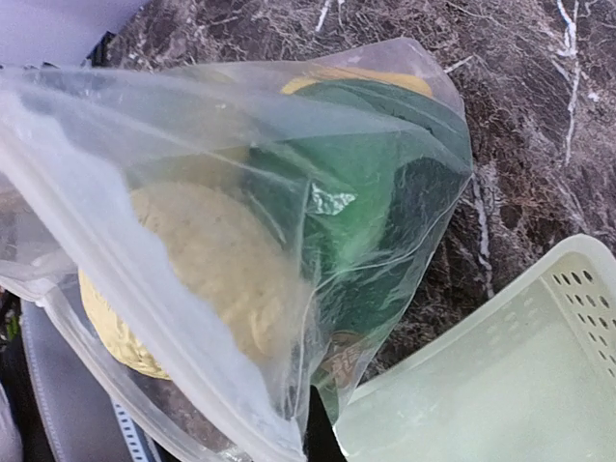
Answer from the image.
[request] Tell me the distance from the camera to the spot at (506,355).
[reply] Approximately 17.9 centimeters
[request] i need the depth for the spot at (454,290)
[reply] Approximately 20.2 centimeters
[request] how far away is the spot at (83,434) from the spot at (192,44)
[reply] Approximately 62.4 centimeters
